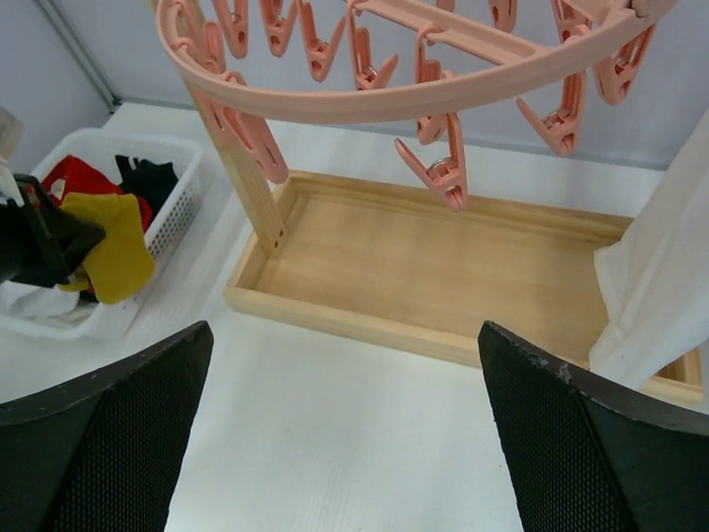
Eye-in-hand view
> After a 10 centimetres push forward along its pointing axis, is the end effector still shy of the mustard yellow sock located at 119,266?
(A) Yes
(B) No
(A)
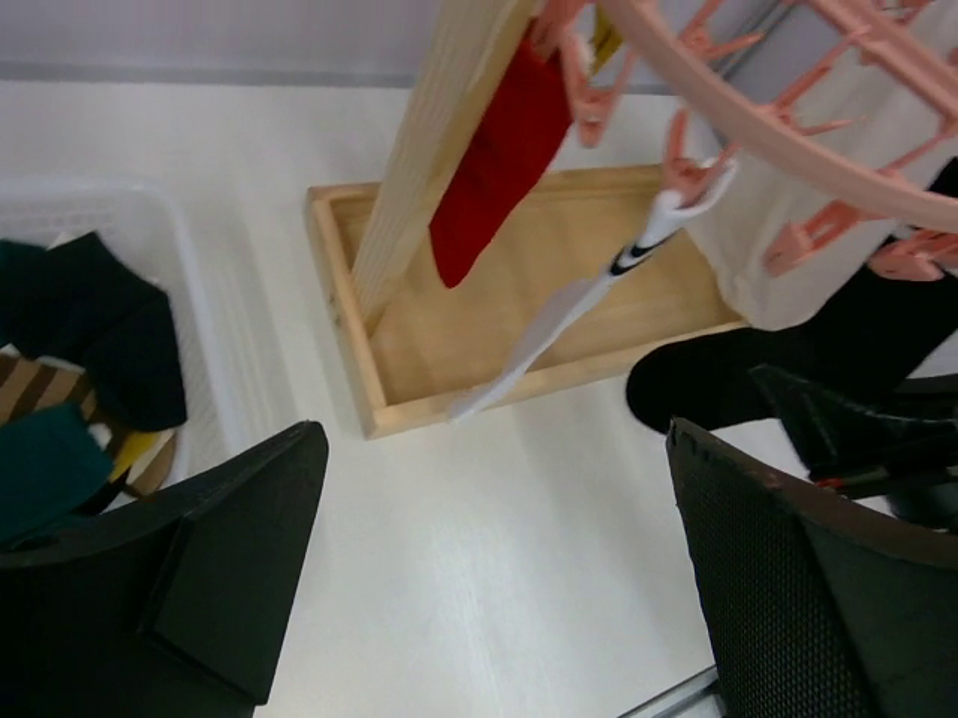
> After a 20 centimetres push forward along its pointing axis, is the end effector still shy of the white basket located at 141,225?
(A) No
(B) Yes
(B)
